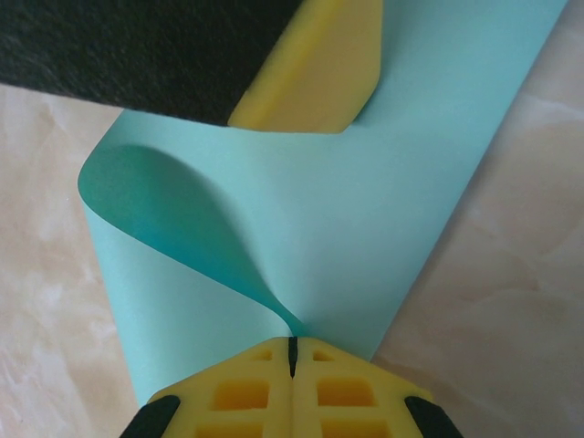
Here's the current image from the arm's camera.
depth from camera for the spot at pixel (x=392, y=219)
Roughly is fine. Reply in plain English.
It's about 84 millimetres away.
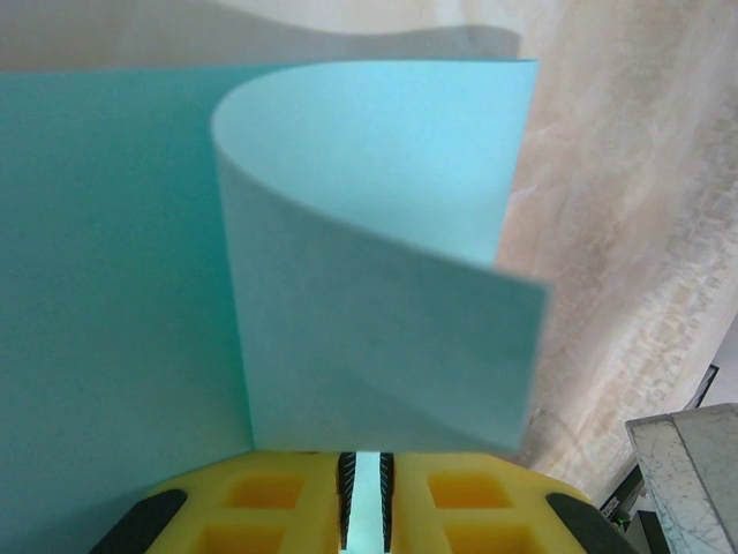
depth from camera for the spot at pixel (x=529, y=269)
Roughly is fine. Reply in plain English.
It's about 118 millimetres away.
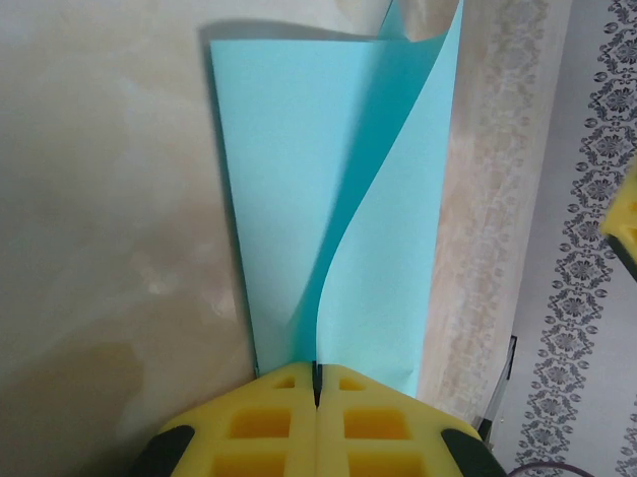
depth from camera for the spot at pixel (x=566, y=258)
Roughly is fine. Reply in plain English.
It's about 593 millimetres away.
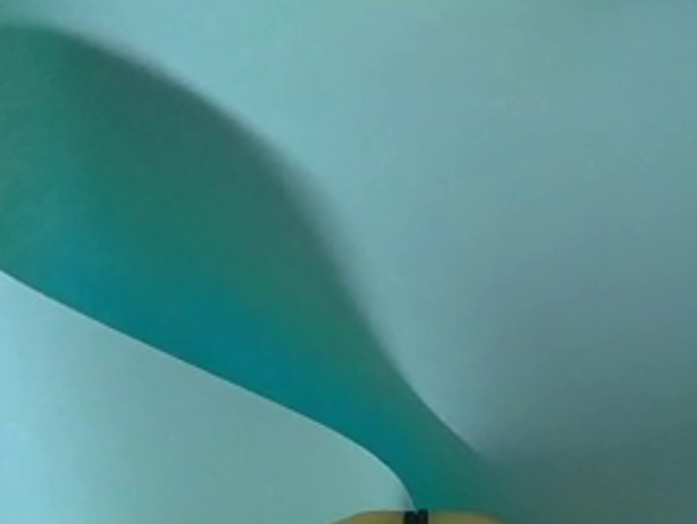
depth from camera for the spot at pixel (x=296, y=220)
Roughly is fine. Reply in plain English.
It's about 105 millimetres away.
